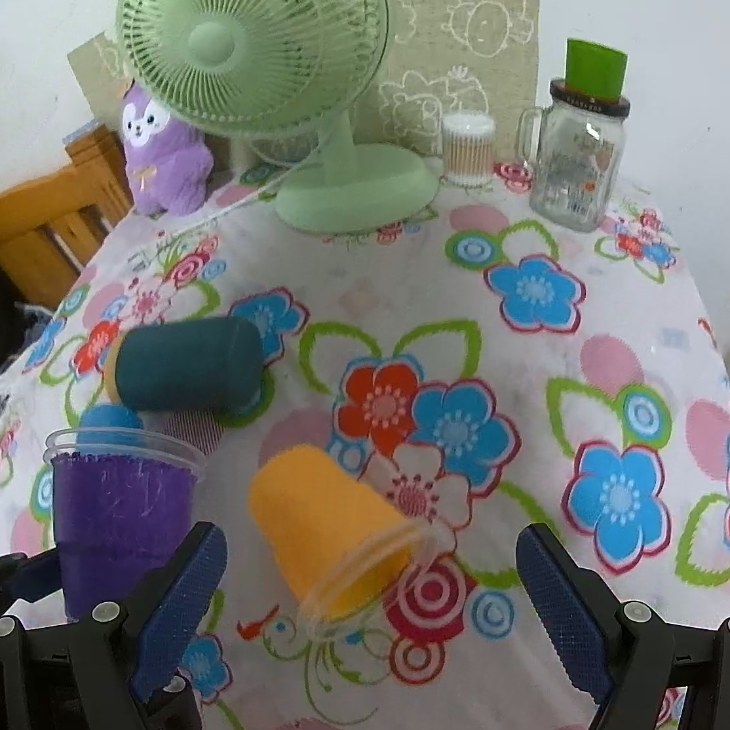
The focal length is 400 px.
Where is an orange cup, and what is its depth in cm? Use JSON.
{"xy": [335, 527], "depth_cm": 16.5}
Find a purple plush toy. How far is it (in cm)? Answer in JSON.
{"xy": [164, 154], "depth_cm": 35.8}
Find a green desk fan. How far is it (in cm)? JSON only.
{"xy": [308, 101], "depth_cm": 22.3}
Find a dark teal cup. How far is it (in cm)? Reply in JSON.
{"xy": [187, 370], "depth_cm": 24.2}
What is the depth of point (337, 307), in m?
0.312
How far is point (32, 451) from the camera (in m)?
0.291
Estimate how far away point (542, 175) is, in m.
0.302
